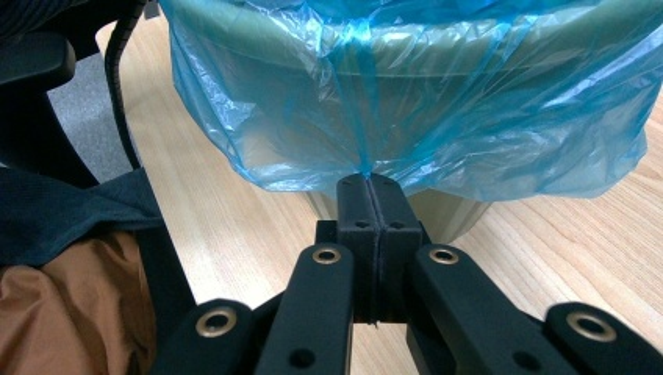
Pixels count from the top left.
Q1. the bag at pixel column 405, row 117 vs the point at column 154, row 24, which is further away
A1. Probably the point at column 154, row 24.

Q2. Depth-wise, which is further back, the point at column 138, row 75 or the point at column 240, row 24?
A2. The point at column 138, row 75 is the more distant one.

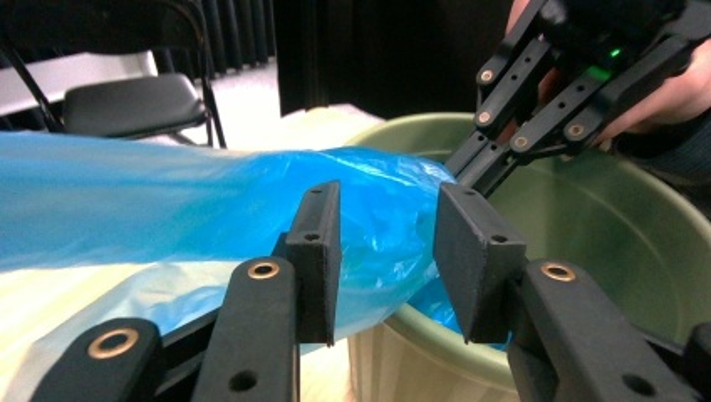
Q3. the point at column 379, row 66 vs the point at column 145, row 61, which is further away
A3. Probably the point at column 145, row 61.

Q4. Depth-wise, which is further back, the point at column 373, row 82 or the point at column 572, row 99?
A4. The point at column 373, row 82 is the more distant one.

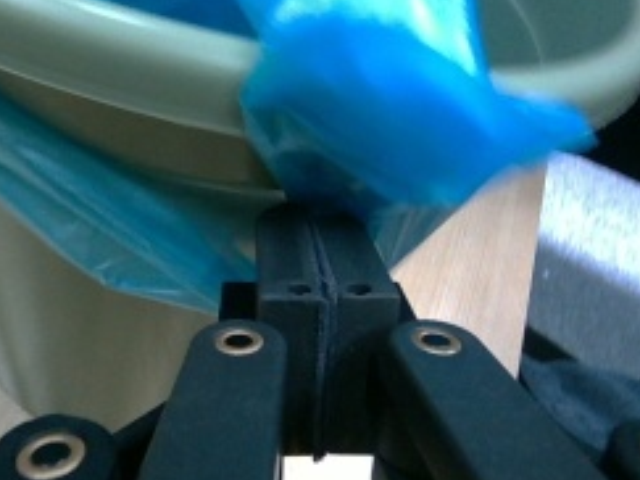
Q5. the point at column 230, row 170 vs the point at column 483, row 354, which is further away
A5. Probably the point at column 230, row 170.

Q6. Depth-wise, which is further back, the point at column 638, row 296 or the blue bag at pixel column 375, row 101?
A6. The point at column 638, row 296 is the more distant one.

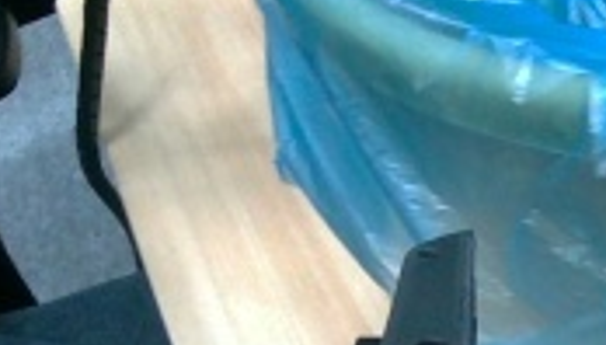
Q7. the point at column 214, row 113 vs the point at column 273, row 332, which is further away
A7. Probably the point at column 214, row 113.

Q8. Depth-wise, which is further back, the point at column 186, row 235 or the point at column 426, row 57?
A8. The point at column 186, row 235 is the more distant one.

